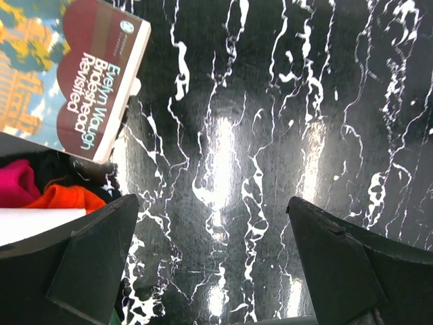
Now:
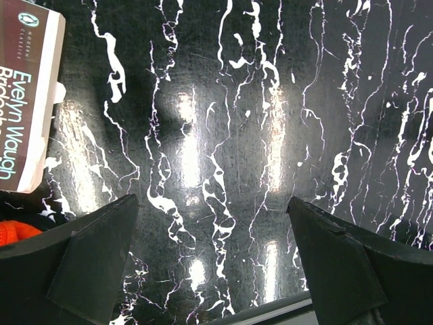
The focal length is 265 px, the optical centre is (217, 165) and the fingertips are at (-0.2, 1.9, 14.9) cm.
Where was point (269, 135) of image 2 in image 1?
[309, 145]
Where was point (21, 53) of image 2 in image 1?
[117, 51]
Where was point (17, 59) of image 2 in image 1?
[113, 55]
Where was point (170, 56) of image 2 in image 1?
[229, 65]
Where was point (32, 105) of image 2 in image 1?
[116, 93]
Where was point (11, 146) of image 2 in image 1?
[94, 123]
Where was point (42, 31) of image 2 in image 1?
[135, 36]
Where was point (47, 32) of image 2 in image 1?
[137, 37]
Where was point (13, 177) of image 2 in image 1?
[91, 148]
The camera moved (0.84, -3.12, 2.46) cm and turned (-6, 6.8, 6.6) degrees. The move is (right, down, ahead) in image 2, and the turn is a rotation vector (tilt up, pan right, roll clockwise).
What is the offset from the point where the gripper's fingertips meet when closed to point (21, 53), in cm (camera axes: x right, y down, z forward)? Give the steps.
Match in image 1: (117, 51)
Lens distortion: small
Without the rotation = (117, 51) rotated by (6, -6.8, -6.6) degrees = (57, 24)
Shift in x = 57 - 21 = 36 px
Pixels from centre = 57 - 217 = -160 px
Depth = (focal length * move right - pixels from centre * move ahead) / shift = (265 * 0.84 - (-160) * 2.46) / 36 = (222.6 - (-393.6)) / 36 = 616.2 / 36 = 17.1 cm
Right of the camera: about -12.8 cm
Down from the camera: about -7.3 cm
From the fingertips = (right, down, depth) - fingertips = (-12.8, -7.3, 17.1) - (-0.2, 1.9, 14.9) = (-12.6, -9.2, 2.2) cm
Between the fingers? no
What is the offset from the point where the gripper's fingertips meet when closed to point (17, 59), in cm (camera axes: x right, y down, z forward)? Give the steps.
Match in image 1: (113, 55)
Lens distortion: small
Without the rotation = (113, 55) rotated by (6, -6.8, -6.6) degrees = (53, 29)
Shift in x = 53 - 17 = 36 px
Pixels from centre = 53 - 217 = -164 px
Depth = (focal length * move right - pixels from centre * move ahead) / shift = (265 * 0.84 - (-164) * 2.46) / 36 = (222.6 - (-403.44)) / 36 = 626.04 / 36 = 17.4 cm
Right of the camera: about -13.4 cm
Down from the camera: about -7.0 cm
From the fingertips = (right, down, depth) - fingertips = (-13.4, -7.0, 17.4) - (-0.2, 1.9, 14.9) = (-13.2, -8.9, 2.5) cm
Between the fingers? no
